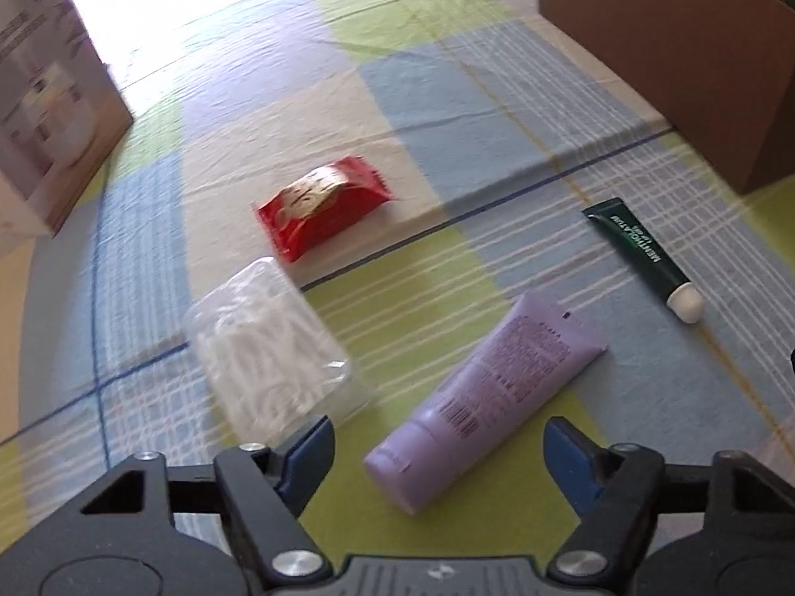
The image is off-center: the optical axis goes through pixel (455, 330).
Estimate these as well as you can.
(1) Give the 3D coordinates of the barcode label relative to the camera origin, in cm, with the axis convention x right, y down, z forward.
Solution: 0.7, 3.9, 17.2
(2) Taking the camera as the origin, where is the red packet? Express it as x, y, z in cm along x right, y down, z forward.
Solution: -5.8, -5.2, 23.4
